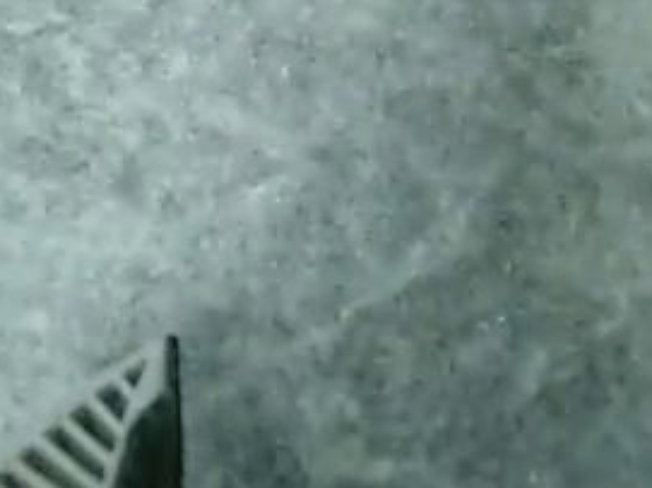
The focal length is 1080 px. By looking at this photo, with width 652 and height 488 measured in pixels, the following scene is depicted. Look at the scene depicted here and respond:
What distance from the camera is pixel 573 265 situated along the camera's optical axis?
150mm

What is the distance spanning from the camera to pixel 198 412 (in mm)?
139

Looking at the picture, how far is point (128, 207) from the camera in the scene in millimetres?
141

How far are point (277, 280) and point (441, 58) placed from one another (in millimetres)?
39

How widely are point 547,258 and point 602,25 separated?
0.035 metres

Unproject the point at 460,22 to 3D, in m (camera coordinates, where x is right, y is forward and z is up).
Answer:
(0.019, 0.153, 0.031)

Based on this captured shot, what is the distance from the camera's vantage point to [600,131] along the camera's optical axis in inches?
6.04

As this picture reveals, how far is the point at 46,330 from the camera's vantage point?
13.7cm

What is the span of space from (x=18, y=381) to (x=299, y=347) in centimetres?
3.6

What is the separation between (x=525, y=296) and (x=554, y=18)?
0.041 metres

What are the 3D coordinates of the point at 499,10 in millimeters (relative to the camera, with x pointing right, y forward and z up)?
(25, 154, 33)

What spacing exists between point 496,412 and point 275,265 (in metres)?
0.035

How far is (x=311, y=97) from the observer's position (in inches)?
5.80

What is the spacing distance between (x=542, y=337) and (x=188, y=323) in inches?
1.86

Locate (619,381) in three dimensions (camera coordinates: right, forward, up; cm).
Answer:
(3.9, 14.8, -1.8)

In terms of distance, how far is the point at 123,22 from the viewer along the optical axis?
0.145 meters

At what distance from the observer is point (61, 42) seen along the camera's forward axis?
143 millimetres

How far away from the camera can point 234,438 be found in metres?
0.139
